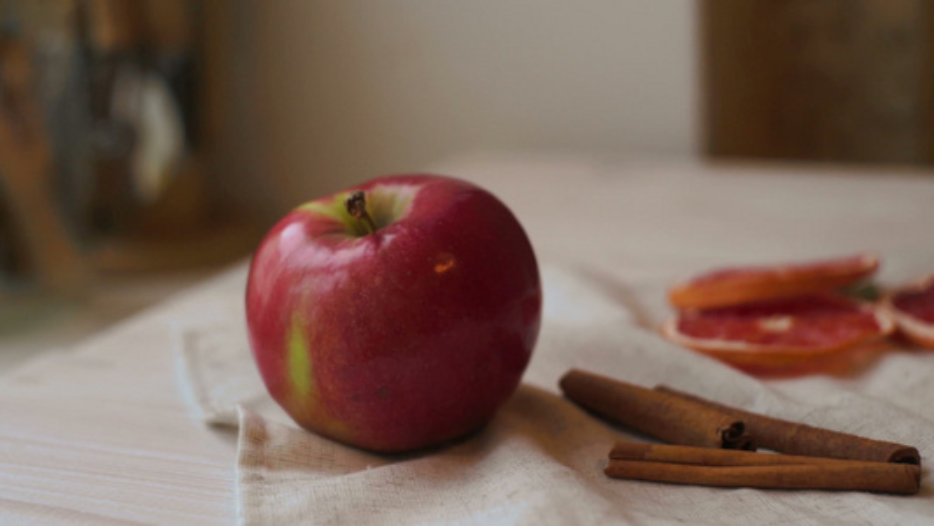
Give your best guess for how wide the red apple is. In metres, please.
0.076
Estimate, in the real 3D scene, the distance from the dried citrus slice @ <784, 334> to the red apple @ <395, 312>. In metres, please.
0.146
What's the range from the camera to the red apple? In metres, please.
0.390
Which is nearer to us in this shot, the dried citrus slice @ <784, 334> or the cinnamon stick @ <777, 476>?
cinnamon stick
The dried citrus slice @ <784, 334> length? In metres, please.
0.071
